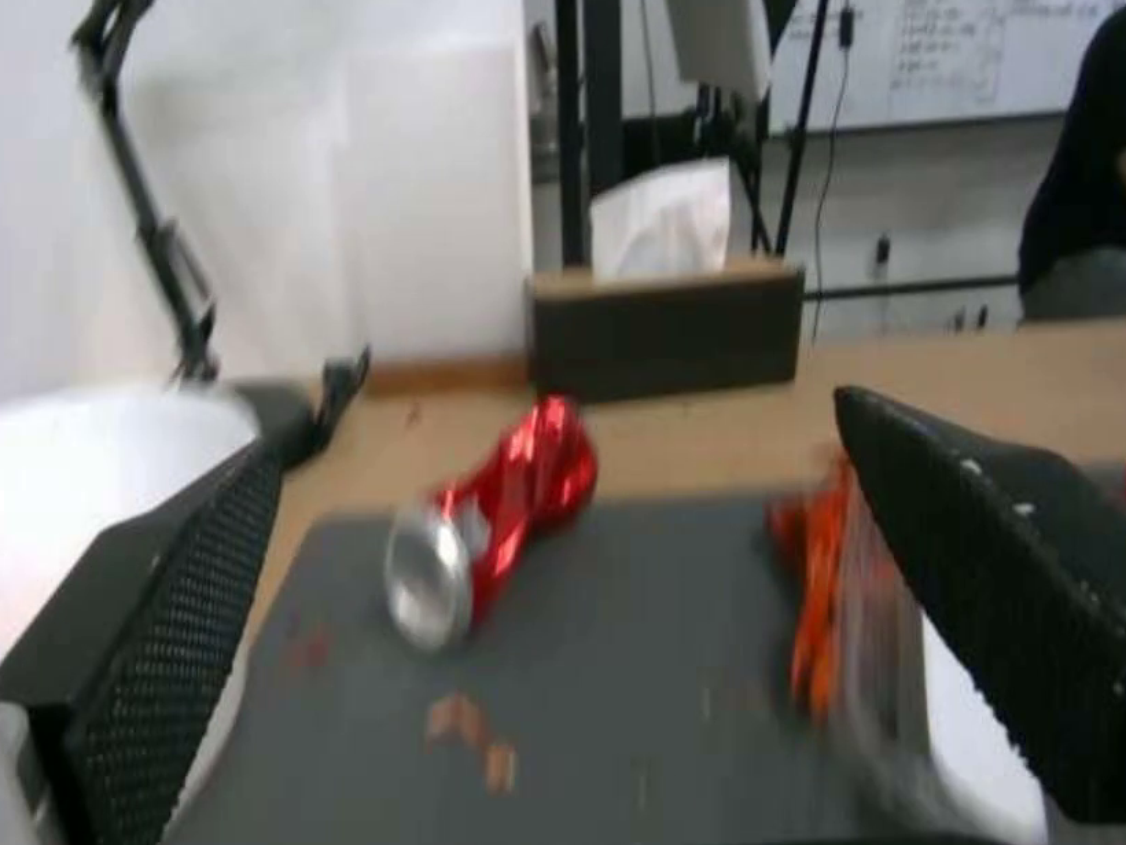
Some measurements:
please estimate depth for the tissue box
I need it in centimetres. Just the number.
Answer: 56.4
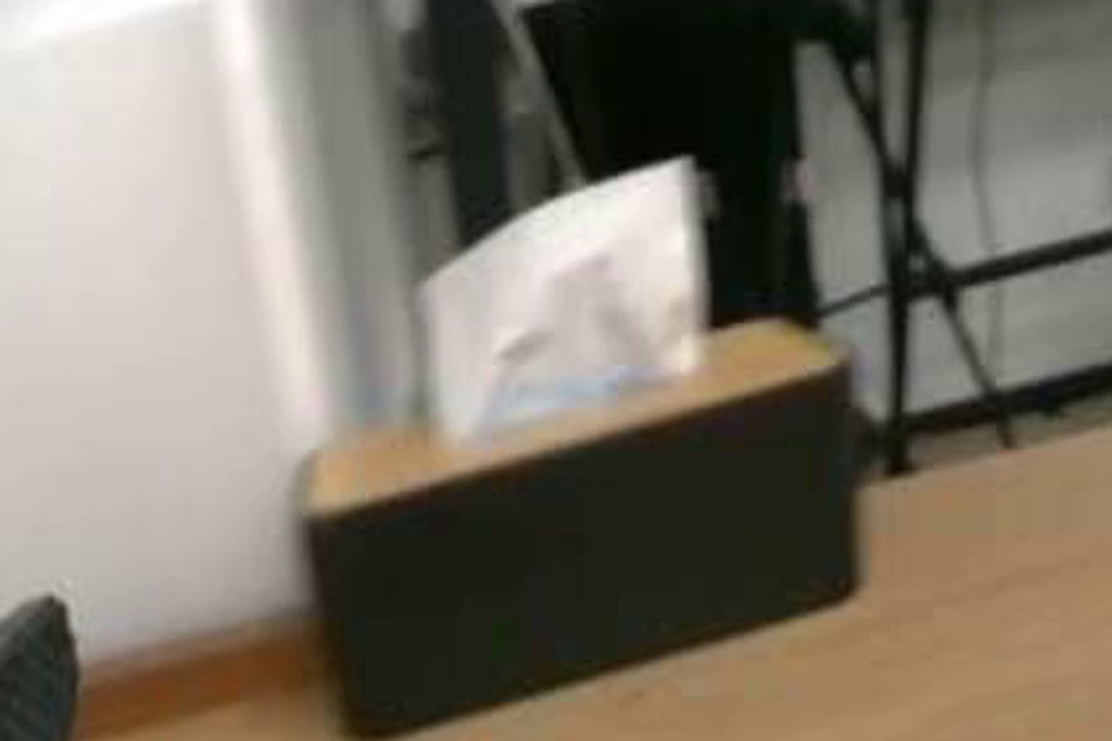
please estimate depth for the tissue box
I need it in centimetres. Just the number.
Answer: 52.1
